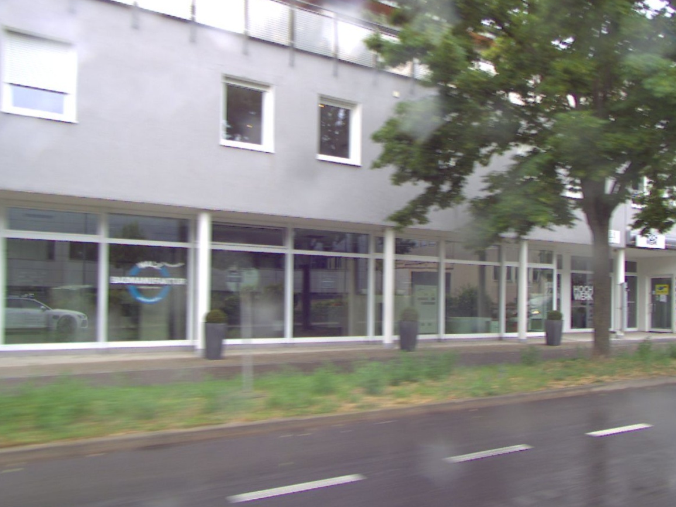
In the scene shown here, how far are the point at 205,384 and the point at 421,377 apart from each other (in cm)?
311

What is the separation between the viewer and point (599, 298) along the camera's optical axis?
11.2 m

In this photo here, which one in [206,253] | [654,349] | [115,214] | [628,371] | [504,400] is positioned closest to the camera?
[504,400]

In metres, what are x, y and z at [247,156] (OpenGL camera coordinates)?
(-2.06, 2.11, -13.15)

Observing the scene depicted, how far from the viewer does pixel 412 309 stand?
1466 centimetres

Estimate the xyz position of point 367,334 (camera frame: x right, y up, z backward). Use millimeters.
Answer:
(816, -2160, -15865)

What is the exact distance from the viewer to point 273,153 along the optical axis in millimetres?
13527

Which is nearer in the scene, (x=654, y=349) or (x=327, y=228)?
(x=654, y=349)

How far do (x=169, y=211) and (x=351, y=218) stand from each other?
448 cm

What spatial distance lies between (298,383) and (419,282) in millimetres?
12081

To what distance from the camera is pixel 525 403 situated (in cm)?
772

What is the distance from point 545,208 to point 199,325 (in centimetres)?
758

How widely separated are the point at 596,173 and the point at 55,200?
10282mm

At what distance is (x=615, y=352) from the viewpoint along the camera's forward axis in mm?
11405

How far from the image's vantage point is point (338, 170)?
14.4 m

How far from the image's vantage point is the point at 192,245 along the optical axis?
527 inches

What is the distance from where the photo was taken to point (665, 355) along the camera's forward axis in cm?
1173

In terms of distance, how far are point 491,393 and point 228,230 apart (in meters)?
8.95

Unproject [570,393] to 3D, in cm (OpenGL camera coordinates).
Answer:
(324, -188, -799)

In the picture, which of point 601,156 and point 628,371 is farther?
point 628,371

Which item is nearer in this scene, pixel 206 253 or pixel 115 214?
pixel 206 253

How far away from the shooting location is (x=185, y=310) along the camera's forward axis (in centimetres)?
1333

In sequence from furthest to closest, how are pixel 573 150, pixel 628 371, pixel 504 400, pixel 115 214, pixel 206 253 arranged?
pixel 115 214 > pixel 206 253 > pixel 628 371 > pixel 573 150 > pixel 504 400
